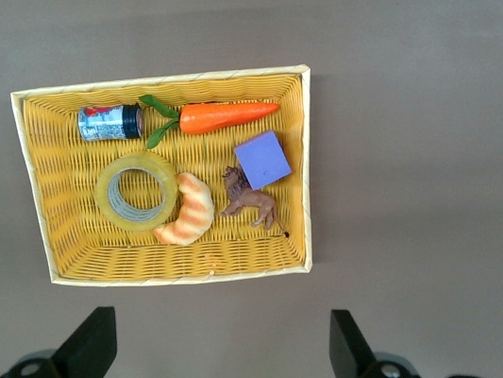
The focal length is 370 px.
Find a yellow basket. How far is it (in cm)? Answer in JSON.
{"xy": [90, 251], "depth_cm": 58.3}
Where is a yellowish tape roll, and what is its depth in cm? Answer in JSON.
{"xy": [121, 214], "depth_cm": 53.6}
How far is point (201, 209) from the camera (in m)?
0.541
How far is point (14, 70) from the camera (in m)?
0.526
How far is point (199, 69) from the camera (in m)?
0.530
